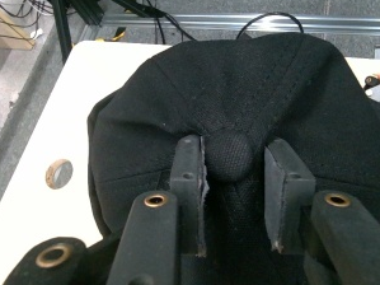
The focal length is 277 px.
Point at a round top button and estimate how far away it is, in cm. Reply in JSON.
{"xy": [229, 155], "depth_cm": 9.2}
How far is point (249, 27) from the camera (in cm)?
120.6
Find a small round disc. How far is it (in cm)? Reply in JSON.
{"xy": [60, 173], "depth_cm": 43.4}
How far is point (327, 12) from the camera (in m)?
1.145
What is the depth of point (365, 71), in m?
0.372
